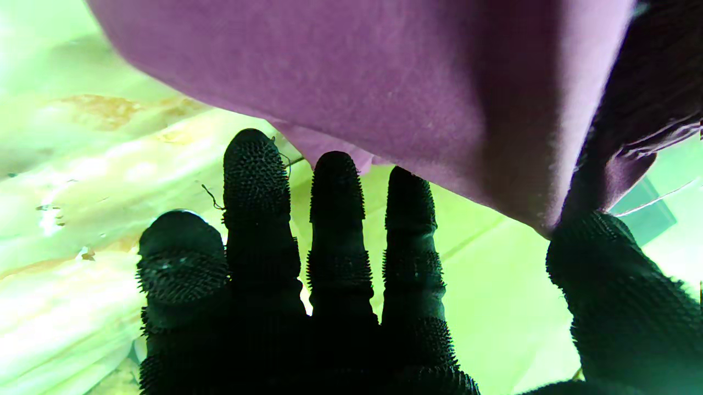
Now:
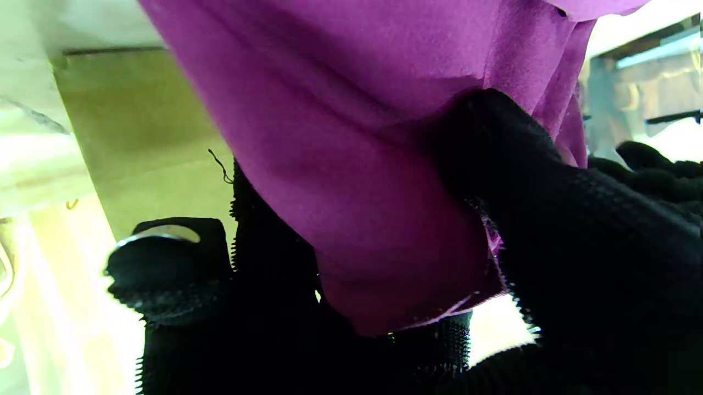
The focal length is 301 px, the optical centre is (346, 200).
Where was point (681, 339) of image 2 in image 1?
on the gripper
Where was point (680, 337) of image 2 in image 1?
on the gripper
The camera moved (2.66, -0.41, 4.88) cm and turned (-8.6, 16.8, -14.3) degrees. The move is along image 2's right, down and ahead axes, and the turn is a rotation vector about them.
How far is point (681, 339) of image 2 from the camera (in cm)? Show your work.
Match in image 1: it moves with the camera, so can't triangulate
Estimated depth ~ 4.3 cm
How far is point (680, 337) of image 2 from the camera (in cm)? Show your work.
Match in image 1: it moves with the camera, so can't triangulate
Estimated depth ~ 4.3 cm
